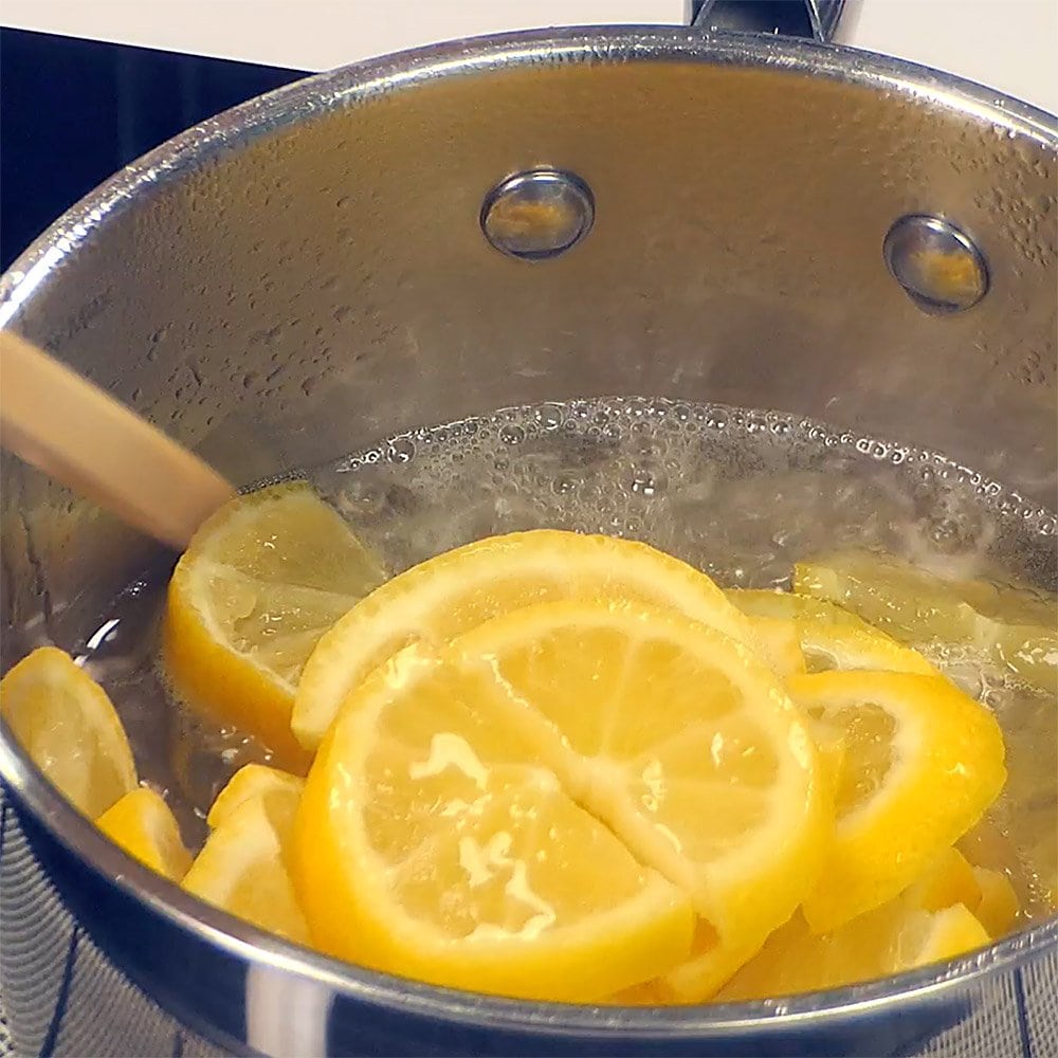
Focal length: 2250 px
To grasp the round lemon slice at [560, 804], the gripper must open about 6 centimeters.
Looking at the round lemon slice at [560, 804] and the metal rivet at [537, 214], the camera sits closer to the round lemon slice.
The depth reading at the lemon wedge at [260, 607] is 30 centimeters.
